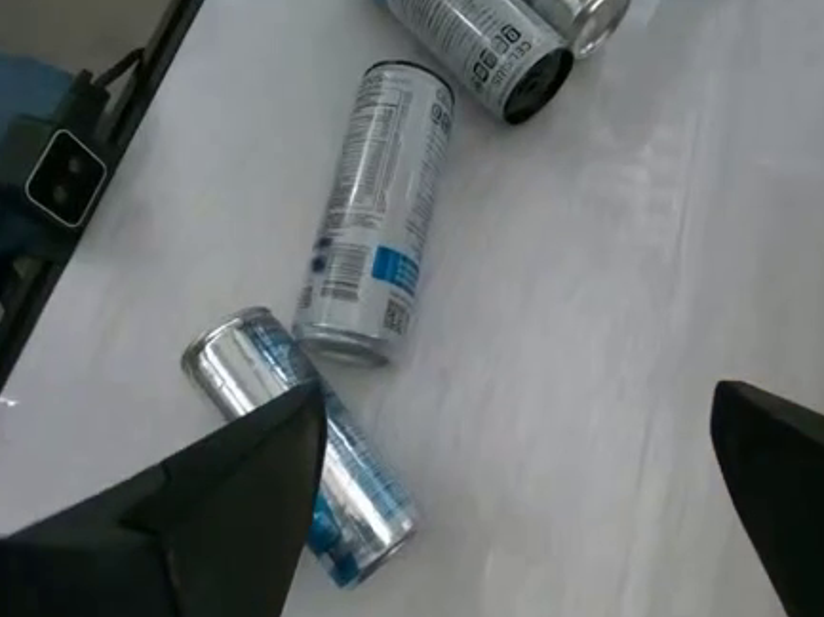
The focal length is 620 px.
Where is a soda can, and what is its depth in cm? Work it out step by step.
Position in the image: (360, 288)
Endpoints: (331, 199), (428, 226)
Apparent size = sqrt((428 - 331)^2 + (226 - 199)^2) = 101 px
Real size ≈ 5.1 cm
Distance = focal length * real size / apparent size = 620 * 5.1 / 101 = 31.3 cm
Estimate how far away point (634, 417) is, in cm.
33.6
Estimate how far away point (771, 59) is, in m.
0.405
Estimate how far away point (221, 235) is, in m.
0.361
